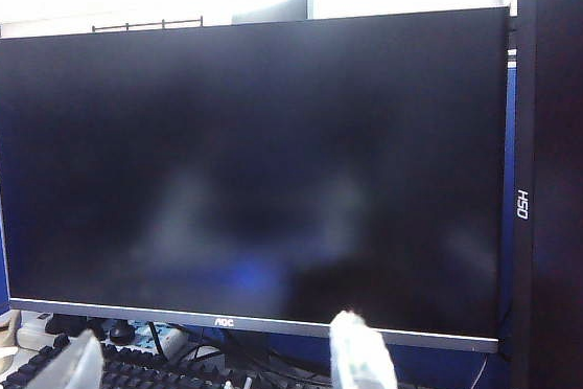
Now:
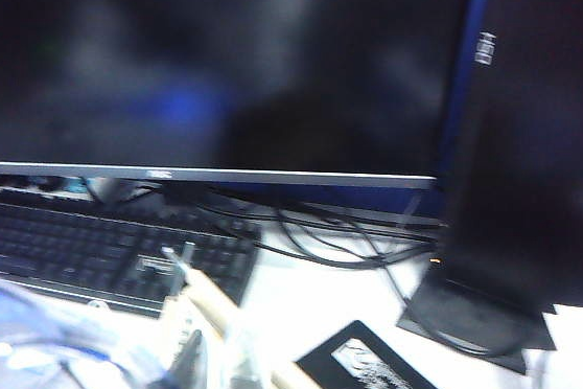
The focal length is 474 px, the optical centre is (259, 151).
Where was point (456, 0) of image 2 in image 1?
[492, 167]
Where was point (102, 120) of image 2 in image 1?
[180, 267]
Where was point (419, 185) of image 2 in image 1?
[484, 348]
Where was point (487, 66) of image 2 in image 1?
[524, 220]
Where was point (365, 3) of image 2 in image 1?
[410, 168]
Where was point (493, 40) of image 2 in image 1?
[526, 196]
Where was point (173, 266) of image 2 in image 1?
out of view
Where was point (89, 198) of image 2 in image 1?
[155, 352]
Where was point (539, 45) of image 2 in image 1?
[573, 202]
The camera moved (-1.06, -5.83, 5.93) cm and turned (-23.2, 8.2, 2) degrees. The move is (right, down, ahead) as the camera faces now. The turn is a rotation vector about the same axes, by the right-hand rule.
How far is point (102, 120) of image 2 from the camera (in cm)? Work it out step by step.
In image 1: (180, 267)
Lens distortion: small
Without the rotation = (180, 267) rotated by (23.2, -8.2, -2) degrees = (110, 76)
Disparity in y = 76 - 120 = -44 px
Pixels from centre = 76 - 151 = -75 px
Depth = (focal length * move down - pixels from centre * move ahead) / disparity = (474 * (-5.83) - (-75) * 5.93) / (-44) = (-2763.42 - (-444.75)) / (-44) = -2318.67 / (-44) = 52.7 cm
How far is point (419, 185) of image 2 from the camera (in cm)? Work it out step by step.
In image 1: (484, 348)
Lens distortion: small
Without the rotation = (484, 348) rotated by (23.2, -8.2, -2) degrees = (395, 135)
Disparity in y = 135 - 185 = -50 px
Pixels from centre = 135 - 151 = -16 px
Depth = (focal length * move down - pixels from centre * move ahead) / disparity = (474 * (-5.83) - (-16) * 5.93) / (-50) = (-2763.42 - (-94.88)) / (-50) = -2668.54 / (-50) = 53.4 cm
